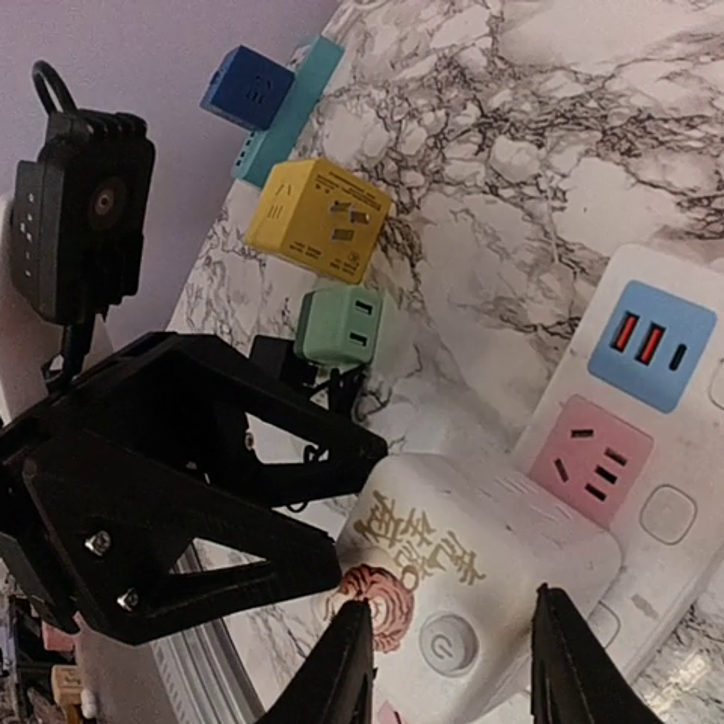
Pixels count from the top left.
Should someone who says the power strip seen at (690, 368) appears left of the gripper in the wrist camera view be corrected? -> yes
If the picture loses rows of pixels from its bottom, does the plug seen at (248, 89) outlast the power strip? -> yes
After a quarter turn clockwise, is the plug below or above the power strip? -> above
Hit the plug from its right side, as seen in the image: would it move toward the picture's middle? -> no
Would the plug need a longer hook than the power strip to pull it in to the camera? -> yes
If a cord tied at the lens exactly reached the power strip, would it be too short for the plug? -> yes
